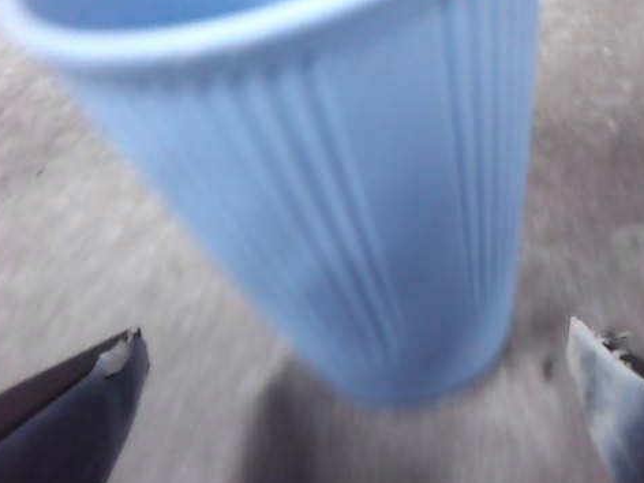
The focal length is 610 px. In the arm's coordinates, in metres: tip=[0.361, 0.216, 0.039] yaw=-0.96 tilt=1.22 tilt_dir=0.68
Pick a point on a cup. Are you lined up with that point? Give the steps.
Cup: at (328, 161)
Where the gripper would land if lowered straight down: (375, 381)
Error right in the image ≈ 0.008 m (measured in the arm's xy plane; from this camera angle, the point appears left of the landing spot)
Error up in the image ≈ -0.019 m (measured in the arm's xy plane; from this camera angle, the point appears above the landing spot)
Image right, in the arm's axes = (cos(yaw), sin(yaw)) = (cos(-0.96), sin(-0.96)) = (0.574, -0.819)
Image up, in the arm's axes = (-sin(yaw), cos(yaw)) = (0.819, 0.574)
Move = error right × image right + error up × image up = 0.008 × (0.574, -0.819) + (-0.019) × (0.819, 0.574) = (-0.011, -0.017) m
New position = tip + move = (0.361, 0.216) + (-0.011, -0.017) = (0.350, 0.199) m
Length of the move = √((-0.011)² + (-0.017)²) = 0.02025 m
Lined up (within 0.02 m)? 0.02025 ≥ 0.02, so no
